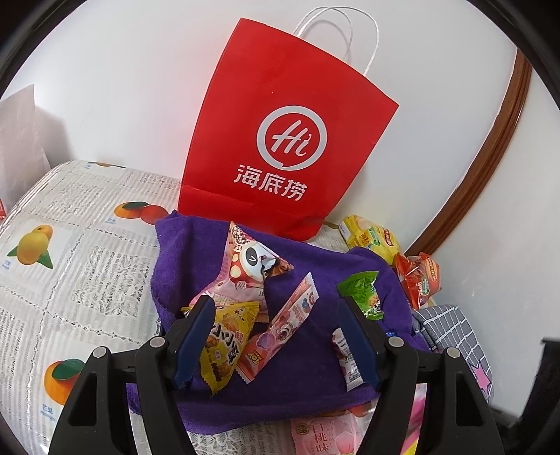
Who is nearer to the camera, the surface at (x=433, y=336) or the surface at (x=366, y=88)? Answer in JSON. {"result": "surface at (x=366, y=88)"}
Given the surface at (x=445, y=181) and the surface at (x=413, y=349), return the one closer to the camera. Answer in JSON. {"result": "surface at (x=413, y=349)"}
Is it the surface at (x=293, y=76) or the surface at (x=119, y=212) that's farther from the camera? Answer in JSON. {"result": "surface at (x=119, y=212)"}
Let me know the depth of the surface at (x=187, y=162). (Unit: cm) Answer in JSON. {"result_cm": 23.6}
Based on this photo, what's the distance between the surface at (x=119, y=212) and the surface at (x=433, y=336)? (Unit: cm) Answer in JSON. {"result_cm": 52.3}
